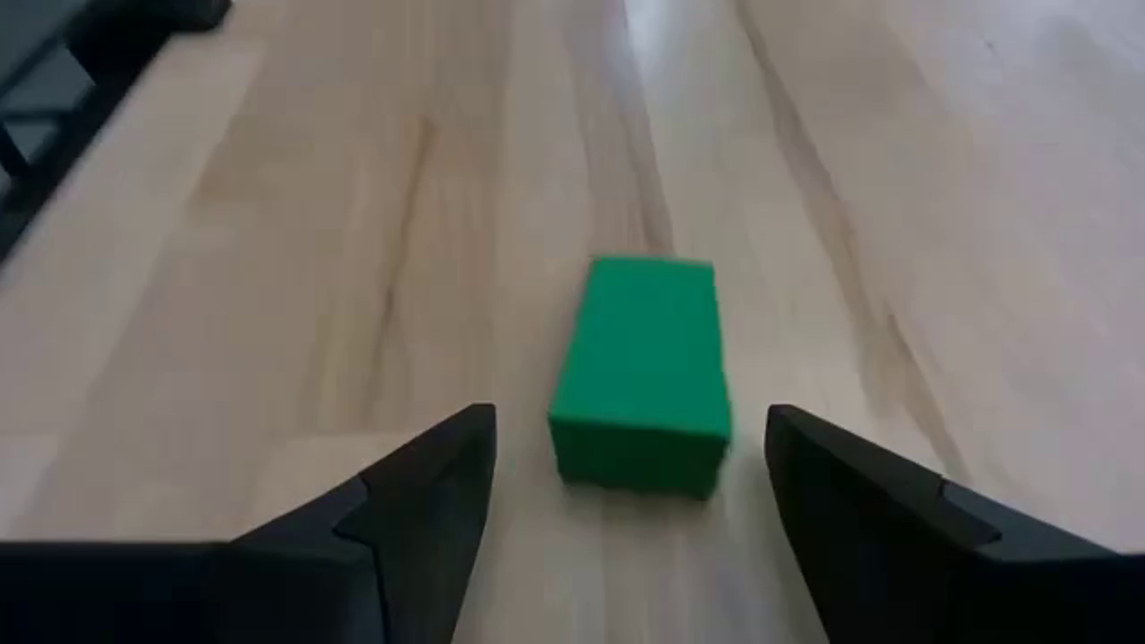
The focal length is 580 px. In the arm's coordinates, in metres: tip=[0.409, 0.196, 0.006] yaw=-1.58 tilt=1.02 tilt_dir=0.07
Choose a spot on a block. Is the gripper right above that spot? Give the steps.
Block: pixel (641, 372)
Where the gripper would land: (632, 422)
Error right in the picture ≈ 0.002 m
Error up in the picture ≈ 0.004 m
Picture right, in the arm's axes = (cos(yaw), sin(yaw)) = (cos(-1.58), sin(-1.58)) = (-0.009, -1.000)
Picture up, in the arm's axes = (-sin(yaw), cos(yaw)) = (1.000, -0.009)
Move = error right * picture right + error up * picture up = 0.002 * (-0.009, -1.000) + 0.004 * (1.000, -0.009) = (0.004, -0.002) m
Target = tip + move = (0.409, 0.196) + (0.004, -0.002) = (0.413, 0.194) m
Length of the move = sqrt(0.004^2 + (-0.002)^2) = 0.004 m
Lined up (within 0.02 m)? 0.004 < 0.02, so yes
